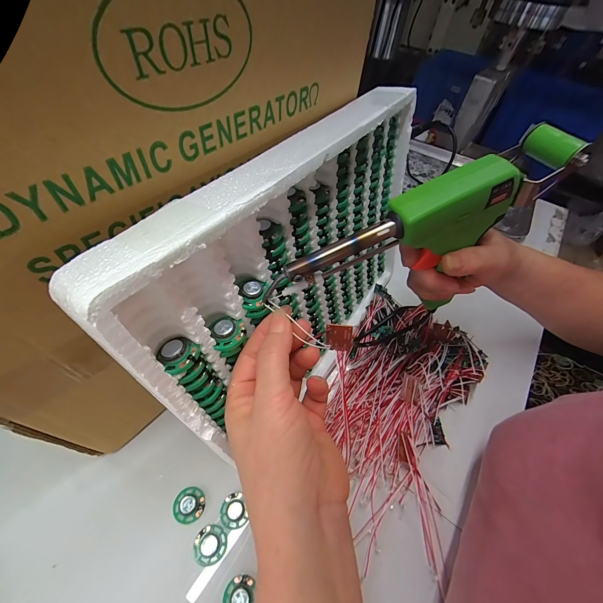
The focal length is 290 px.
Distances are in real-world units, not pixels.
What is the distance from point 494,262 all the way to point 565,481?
0.497 feet

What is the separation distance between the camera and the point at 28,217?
0.13m

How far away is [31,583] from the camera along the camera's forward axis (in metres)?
0.23

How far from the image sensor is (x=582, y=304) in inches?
11.53

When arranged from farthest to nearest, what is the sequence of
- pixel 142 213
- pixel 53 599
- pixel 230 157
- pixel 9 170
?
pixel 53 599
pixel 230 157
pixel 142 213
pixel 9 170

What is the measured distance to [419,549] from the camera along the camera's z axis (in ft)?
0.86

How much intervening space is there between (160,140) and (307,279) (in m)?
0.12

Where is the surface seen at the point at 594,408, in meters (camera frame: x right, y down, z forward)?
(0.213, 0.078, 0.209)

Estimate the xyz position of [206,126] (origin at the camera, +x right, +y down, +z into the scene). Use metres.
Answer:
(-0.056, -0.102, 0.167)

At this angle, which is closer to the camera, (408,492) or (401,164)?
(408,492)

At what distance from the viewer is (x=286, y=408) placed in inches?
6.26

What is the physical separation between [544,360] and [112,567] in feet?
2.78

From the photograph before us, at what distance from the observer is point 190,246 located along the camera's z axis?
0.14 m

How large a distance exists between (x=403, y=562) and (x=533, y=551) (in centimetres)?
12.6

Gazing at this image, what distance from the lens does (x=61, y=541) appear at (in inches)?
9.83

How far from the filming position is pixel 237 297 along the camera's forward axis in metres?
0.20

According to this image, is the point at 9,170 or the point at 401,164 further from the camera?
the point at 401,164

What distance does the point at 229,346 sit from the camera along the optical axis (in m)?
0.20

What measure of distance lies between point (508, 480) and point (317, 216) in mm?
251

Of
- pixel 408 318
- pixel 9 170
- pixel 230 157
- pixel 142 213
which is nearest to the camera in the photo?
pixel 9 170

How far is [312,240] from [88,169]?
162mm

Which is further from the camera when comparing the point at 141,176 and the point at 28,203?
the point at 141,176

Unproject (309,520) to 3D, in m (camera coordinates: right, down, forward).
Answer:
(0.004, 0.107, 0.140)
